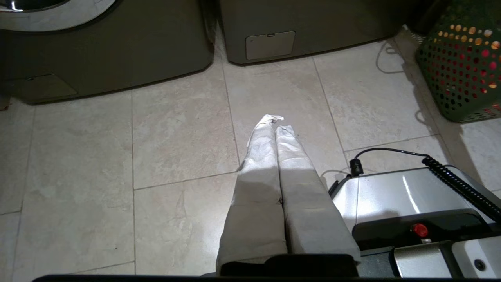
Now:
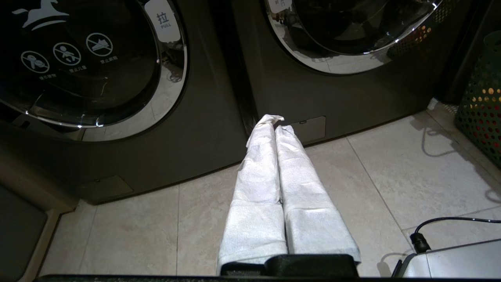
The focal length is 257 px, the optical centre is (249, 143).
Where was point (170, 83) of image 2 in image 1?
out of view
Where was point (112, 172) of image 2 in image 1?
[48, 70]
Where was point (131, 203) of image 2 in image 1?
[77, 106]
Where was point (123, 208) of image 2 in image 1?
[68, 111]
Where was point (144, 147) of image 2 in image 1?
[85, 45]
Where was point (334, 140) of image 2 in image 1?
[299, 58]
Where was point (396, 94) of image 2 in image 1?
[371, 16]
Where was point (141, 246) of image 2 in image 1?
[93, 151]
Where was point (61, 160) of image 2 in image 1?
out of view
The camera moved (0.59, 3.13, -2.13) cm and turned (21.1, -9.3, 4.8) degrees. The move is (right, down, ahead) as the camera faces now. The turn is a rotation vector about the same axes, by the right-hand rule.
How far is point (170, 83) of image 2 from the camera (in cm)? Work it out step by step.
Same point in image 1: out of view, so can't triangulate
Estimated depth ~ 69.9 cm
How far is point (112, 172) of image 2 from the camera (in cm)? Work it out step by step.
Same point in image 1: (48, 70)
Lens distortion: small
Corrected for the turn = (48, 70) rotated by (-21.1, 9.3, -4.8) degrees = (111, 182)
Parallax in y = 182 - 172 = 10 px
Pixels from centre = 182 - 143 = 39 px
Depth = (focal length * move down - pixels from centre * move ahead) / parallax = (257 * 3.13 - 39 * (-2.13)) / 10 = (804.41 - (-83.07)) / 10 = 887.48 / 10 = 88.7 cm
